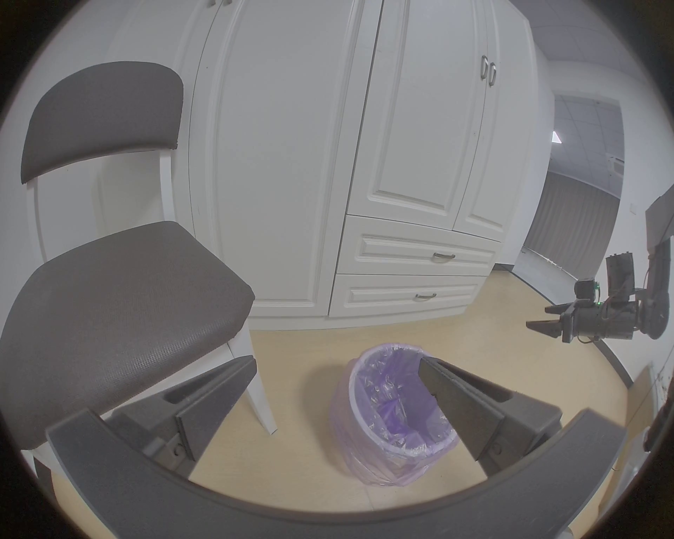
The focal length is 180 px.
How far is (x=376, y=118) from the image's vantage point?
13.93 inches

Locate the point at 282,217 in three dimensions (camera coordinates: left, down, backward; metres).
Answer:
(0.138, -0.132, -0.437)

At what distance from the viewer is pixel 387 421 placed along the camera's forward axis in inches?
11.68

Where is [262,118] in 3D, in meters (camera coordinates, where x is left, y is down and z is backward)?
(0.163, -0.332, -0.309)

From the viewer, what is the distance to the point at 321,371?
0.532 m

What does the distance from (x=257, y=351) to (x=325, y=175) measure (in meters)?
0.576

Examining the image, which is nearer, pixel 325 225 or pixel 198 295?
pixel 198 295

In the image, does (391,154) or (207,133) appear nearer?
(207,133)

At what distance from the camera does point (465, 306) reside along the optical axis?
33.31 inches

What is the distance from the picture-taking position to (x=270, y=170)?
0.374m

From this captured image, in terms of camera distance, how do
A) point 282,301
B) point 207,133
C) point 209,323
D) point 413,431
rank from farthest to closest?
1. point 282,301
2. point 207,133
3. point 413,431
4. point 209,323

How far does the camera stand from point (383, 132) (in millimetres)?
376

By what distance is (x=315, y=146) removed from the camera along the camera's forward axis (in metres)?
0.367

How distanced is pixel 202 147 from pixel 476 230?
913mm

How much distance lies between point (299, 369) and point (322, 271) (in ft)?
1.051

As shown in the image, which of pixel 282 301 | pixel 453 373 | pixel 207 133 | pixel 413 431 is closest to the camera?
pixel 453 373

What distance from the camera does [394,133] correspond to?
380 millimetres

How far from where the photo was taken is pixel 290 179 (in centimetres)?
39.5

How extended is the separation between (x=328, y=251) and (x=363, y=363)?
0.308 m

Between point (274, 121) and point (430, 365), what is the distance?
0.482 m

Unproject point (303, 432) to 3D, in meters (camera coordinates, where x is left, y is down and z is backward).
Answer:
(0.085, 0.412, -0.362)

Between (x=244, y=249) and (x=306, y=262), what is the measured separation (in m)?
0.175
